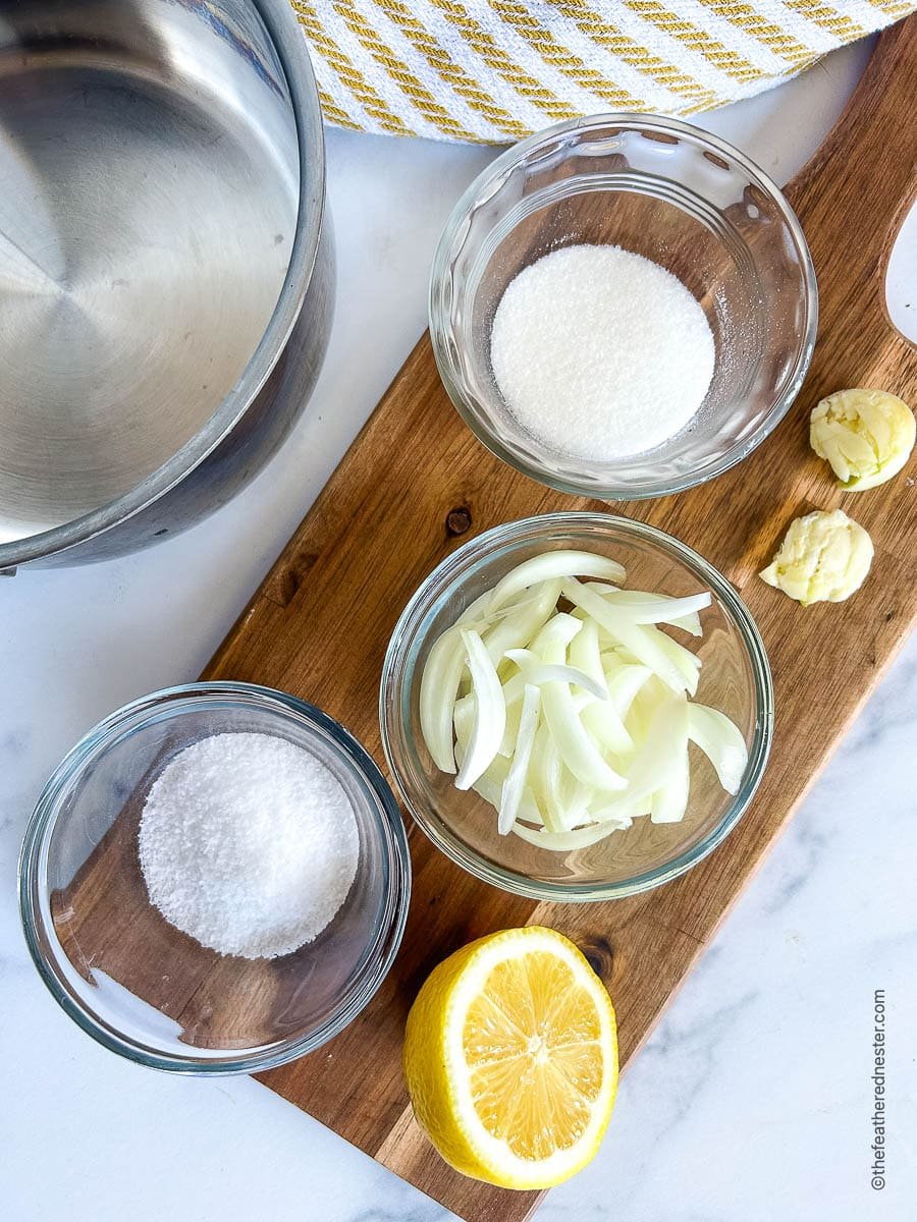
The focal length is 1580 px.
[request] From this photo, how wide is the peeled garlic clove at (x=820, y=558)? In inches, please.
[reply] 1 in.
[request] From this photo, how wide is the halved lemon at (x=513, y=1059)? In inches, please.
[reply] 2 in.
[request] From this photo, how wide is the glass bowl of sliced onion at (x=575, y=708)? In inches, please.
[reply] 4 in.
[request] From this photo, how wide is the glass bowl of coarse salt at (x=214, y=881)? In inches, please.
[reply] 4 in.
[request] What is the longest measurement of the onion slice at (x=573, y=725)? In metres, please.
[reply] 0.04 m.
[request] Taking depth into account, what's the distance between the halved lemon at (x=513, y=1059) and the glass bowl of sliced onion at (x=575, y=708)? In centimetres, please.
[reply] 10 cm.
